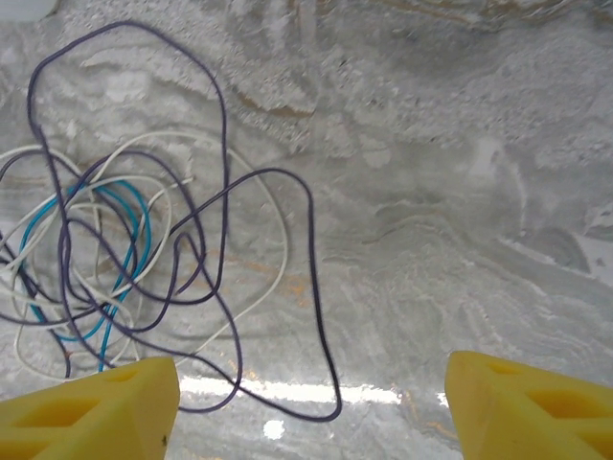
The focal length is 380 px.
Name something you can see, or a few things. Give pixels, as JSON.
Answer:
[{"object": "cables", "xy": [124, 259]}]

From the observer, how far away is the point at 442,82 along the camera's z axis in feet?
0.523

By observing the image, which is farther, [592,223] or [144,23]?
[144,23]

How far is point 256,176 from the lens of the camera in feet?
0.569

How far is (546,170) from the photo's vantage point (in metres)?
0.154

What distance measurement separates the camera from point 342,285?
169 millimetres

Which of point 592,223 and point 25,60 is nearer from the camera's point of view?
point 592,223

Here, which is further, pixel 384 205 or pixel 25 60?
pixel 25 60

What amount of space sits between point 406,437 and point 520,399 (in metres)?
0.119

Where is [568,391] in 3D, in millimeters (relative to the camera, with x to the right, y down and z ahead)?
(50, 31, 71)

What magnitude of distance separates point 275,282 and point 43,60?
6.41 inches

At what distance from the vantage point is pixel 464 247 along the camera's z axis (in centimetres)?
16.1

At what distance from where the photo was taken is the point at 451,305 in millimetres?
162

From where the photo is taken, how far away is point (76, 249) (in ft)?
0.621

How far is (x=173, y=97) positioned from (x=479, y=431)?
0.581 ft

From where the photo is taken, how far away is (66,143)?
188 millimetres

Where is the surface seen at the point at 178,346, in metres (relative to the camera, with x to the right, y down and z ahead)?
(-0.063, 0.057, 0.182)

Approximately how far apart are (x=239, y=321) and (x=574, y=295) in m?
0.146
